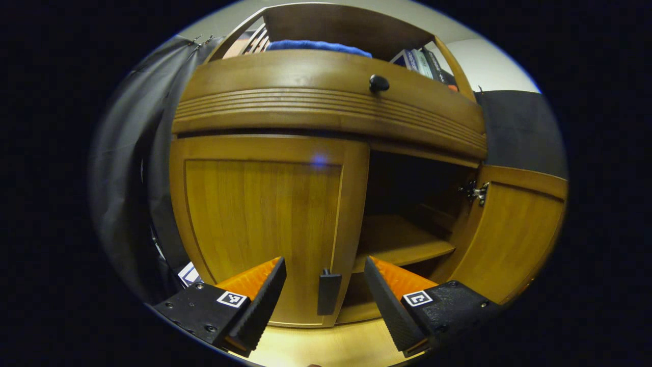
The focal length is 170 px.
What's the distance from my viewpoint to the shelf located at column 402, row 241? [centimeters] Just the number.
31.3
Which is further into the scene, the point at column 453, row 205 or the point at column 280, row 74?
point at column 453, row 205
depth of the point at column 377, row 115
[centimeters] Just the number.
16.1
